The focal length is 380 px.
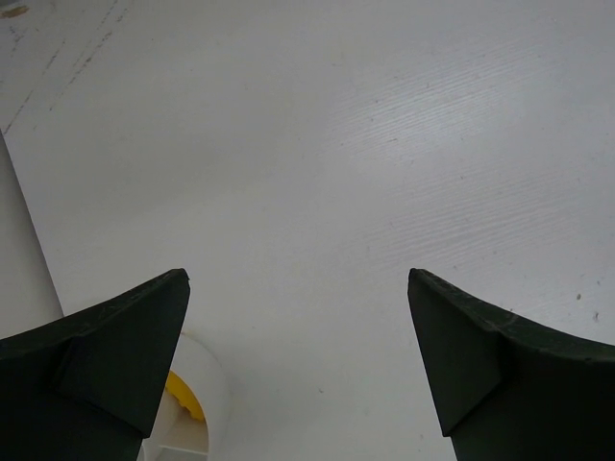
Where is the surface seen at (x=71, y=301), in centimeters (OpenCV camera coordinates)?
(-25.9, 7.1, 40.4)

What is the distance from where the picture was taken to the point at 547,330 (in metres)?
0.082

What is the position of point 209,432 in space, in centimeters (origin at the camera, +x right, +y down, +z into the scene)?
(-8.3, 16.1, 30.5)

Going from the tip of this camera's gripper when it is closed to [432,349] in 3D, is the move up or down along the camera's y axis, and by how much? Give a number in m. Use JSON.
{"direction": "down", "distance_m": 0.019}

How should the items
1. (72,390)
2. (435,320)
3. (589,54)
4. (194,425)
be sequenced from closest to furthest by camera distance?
1. (72,390)
2. (435,320)
3. (194,425)
4. (589,54)

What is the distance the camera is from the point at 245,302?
398 millimetres

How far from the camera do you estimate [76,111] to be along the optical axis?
1.309 feet

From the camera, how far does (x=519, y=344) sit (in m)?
0.073

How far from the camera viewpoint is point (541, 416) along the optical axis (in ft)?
0.213

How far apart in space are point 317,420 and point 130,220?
0.959 feet

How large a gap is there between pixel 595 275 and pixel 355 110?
0.988 ft

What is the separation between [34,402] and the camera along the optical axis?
0.221 ft

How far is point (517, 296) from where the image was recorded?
0.388 metres

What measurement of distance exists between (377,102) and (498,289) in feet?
0.760

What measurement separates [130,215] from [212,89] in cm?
16.0

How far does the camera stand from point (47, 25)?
398mm

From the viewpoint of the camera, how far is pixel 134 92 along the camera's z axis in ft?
1.300

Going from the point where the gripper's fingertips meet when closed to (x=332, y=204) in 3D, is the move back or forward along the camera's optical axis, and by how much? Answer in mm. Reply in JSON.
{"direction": "forward", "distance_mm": 243}

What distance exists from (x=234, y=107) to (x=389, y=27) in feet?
0.591

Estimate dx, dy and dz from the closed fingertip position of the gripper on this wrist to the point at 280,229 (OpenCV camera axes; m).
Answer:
(-0.026, -0.023, 0.245)

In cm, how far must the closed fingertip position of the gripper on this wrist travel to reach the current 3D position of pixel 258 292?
25.6

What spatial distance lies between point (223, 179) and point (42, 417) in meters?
0.342

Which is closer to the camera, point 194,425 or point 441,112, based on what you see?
point 194,425

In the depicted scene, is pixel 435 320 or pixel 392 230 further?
pixel 392 230

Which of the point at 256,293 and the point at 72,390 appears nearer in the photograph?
the point at 72,390

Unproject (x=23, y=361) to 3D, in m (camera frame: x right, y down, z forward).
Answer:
(-0.050, 0.022, 0.065)

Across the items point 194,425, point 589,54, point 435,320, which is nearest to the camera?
point 435,320
